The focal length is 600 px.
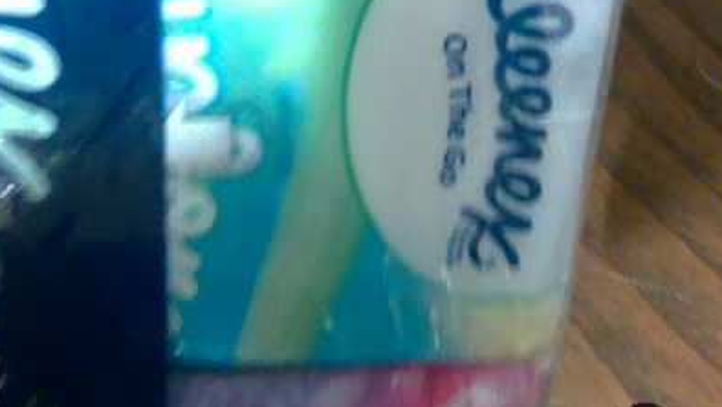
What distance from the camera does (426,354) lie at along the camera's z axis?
0.062 meters

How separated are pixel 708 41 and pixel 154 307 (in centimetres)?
11.0

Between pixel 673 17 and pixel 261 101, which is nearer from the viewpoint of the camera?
pixel 261 101

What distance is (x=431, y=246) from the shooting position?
0.193ft

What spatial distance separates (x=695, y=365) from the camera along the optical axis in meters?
0.136

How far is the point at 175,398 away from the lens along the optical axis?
6.1cm

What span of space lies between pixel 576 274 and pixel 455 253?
0.077 meters

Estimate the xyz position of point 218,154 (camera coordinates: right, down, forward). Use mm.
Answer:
(-13, -4, 54)

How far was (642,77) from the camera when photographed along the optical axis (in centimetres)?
11.5

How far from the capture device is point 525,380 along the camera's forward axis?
6.6 cm

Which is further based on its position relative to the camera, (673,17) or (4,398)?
(673,17)

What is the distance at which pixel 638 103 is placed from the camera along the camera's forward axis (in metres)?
0.116

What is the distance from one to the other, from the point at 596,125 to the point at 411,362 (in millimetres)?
75

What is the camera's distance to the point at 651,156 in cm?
12.0

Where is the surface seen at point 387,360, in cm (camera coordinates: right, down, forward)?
(0.3, 1.6, 6.2)

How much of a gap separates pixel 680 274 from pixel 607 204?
0.080ft

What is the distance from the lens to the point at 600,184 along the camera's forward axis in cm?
12.1

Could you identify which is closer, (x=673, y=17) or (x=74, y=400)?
(x=74, y=400)

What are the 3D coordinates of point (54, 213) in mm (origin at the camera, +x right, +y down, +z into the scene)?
(-29, 1, 54)

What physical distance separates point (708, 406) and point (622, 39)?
89mm

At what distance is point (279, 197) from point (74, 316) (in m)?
0.024
